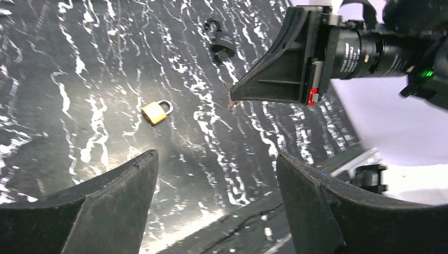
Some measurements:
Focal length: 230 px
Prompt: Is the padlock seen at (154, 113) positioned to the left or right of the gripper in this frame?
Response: Pretty sure it's left.

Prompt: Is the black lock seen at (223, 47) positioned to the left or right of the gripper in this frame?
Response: Pretty sure it's right.

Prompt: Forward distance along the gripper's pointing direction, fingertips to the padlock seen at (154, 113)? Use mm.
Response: Close to 210 millimeters.

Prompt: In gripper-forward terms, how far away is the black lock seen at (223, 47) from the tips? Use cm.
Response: 41.4 centimeters ahead.

